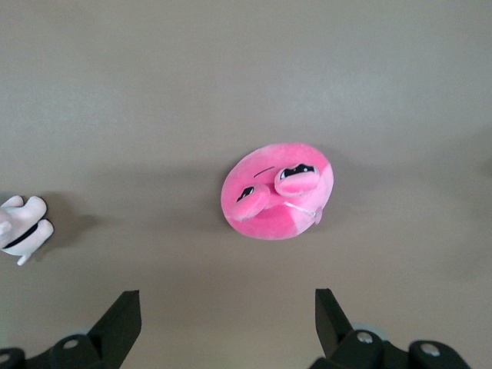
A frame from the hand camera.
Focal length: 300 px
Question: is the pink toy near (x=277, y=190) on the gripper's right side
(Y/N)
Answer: Y.

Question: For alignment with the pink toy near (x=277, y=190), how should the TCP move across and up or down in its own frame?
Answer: 2.0 inches right, 1.1 inches up.

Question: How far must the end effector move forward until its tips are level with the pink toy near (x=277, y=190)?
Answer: About 8.9 inches.

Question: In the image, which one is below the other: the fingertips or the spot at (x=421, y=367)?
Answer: The spot at (x=421, y=367).

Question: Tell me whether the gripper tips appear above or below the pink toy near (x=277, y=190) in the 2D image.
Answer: Below.

